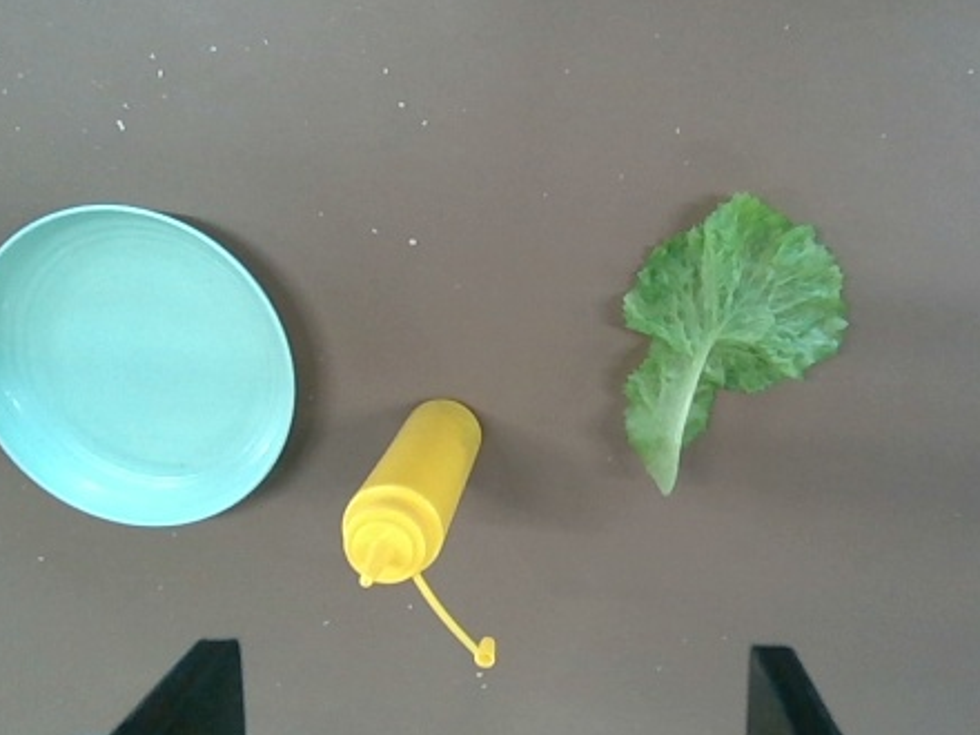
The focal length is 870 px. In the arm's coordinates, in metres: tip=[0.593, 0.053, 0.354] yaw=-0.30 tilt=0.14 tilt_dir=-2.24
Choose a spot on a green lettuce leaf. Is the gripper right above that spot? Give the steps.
Green lettuce leaf: at (736, 301)
Where the gripper would land: (566, 306)
Gap right in the image ≈ 0.097 m
Gap up in the image ≈ 0.006 m
Image right, in the arm's axes = (cos(yaw), sin(yaw)) = (cos(-0.30), sin(-0.30)) = (0.955, -0.296)
Image up, in the arm's axes = (-sin(yaw), cos(yaw)) = (0.296, 0.955)
Move = gap right * image right + gap up * image up = 0.097 * (0.955, -0.296) + 0.006 * (0.296, 0.955) = (0.094, -0.023) m
New position = tip + move = (0.593, 0.053) + (0.094, -0.023) = (0.687, 0.030) m
Length of the move = sqrt(0.094^2 + (-0.023)^2) = 0.097 m
Lined up (within 0.02 m)? 0.097 >= 0.02, so no
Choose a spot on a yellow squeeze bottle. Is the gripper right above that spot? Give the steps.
Yellow squeeze bottle: at (399, 515)
Where the gripper would land: (566, 306)
Gap right in the image ≈ -0.070 m
Gap up in the image ≈ -0.068 m
Image right, in the arm's axes = (cos(yaw), sin(yaw)) = (cos(-0.30), sin(-0.30)) = (0.955, -0.296)
Image up, in the arm's axes = (-sin(yaw), cos(yaw)) = (0.296, 0.955)
Move = gap right * image right + gap up * image up = -0.070 * (0.955, -0.296) + (-0.068) * (0.296, 0.955) = (-0.087, -0.044) m
New position = tip + move = (0.593, 0.053) + (-0.087, -0.044) = (0.506, 0.009) m
Length of the move = sqrt((-0.087)^2 + (-0.044)^2) = 0.097 m
Lined up (within 0.02 m)? 0.097 >= 0.02, so no
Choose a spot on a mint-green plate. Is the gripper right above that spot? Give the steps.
Mint-green plate: at (132, 375)
Where the gripper would land: (566, 306)
Gap right in the image ≈ -0.266 m
Gap up in the image ≈ -0.043 m
Image right, in the arm's axes = (cos(yaw), sin(yaw)) = (cos(-0.30), sin(-0.30)) = (0.955, -0.296)
Image up, in the arm's axes = (-sin(yaw), cos(yaw)) = (0.296, 0.955)
Move = gap right * image right + gap up * image up = -0.266 * (0.955, -0.296) + (-0.043) * (0.296, 0.955) = (-0.267, 0.038) m
New position = tip + move = (0.593, 0.053) + (-0.267, 0.038) = (0.326, 0.091) m
Length of the move = sqrt((-0.267)^2 + 0.038^2) = 0.270 m
Lined up (within 0.02 m)? 0.270 >= 0.02, so no
